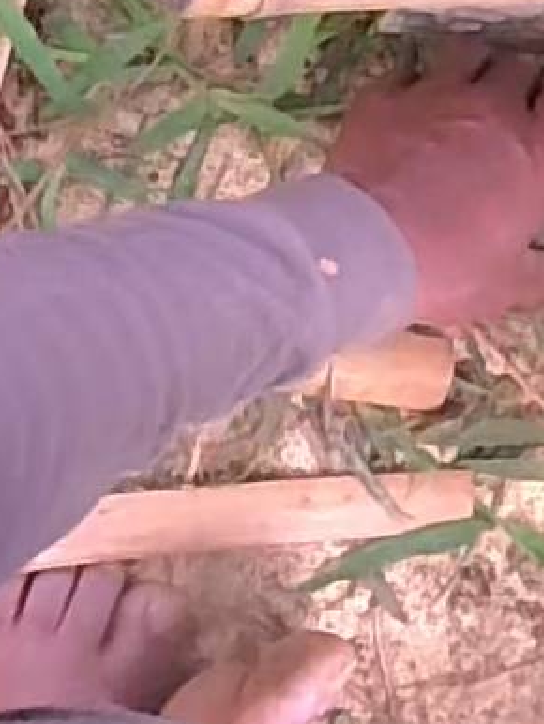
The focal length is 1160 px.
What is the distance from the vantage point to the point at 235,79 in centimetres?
50.6

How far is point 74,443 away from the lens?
0.307 meters

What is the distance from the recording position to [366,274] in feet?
1.254

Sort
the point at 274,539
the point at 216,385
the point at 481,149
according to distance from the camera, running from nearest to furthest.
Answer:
the point at 216,385, the point at 481,149, the point at 274,539

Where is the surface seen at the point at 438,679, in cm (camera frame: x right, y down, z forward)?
(7.7, 14.7, 55.4)

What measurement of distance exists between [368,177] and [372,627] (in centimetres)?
22.8

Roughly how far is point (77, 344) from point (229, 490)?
225 millimetres

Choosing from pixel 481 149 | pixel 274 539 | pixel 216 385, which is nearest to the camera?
pixel 216 385

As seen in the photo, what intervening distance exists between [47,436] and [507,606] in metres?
0.325

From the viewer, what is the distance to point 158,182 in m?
0.505

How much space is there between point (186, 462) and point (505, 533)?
0.157 metres

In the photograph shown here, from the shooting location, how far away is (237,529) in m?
0.514

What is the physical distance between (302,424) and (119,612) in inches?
4.45

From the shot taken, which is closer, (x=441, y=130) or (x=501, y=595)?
(x=441, y=130)

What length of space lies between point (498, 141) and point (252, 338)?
14.4 cm

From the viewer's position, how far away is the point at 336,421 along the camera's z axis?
0.526 meters

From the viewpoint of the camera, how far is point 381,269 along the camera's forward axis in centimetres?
38.7

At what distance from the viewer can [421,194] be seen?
41.7 cm

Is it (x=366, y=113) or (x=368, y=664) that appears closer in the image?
(x=366, y=113)

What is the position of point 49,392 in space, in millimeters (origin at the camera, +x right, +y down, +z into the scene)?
(-56, 8, 293)

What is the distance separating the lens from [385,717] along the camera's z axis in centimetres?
54.8

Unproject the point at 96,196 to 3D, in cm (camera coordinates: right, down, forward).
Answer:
(-7.7, -7.3, 50.1)
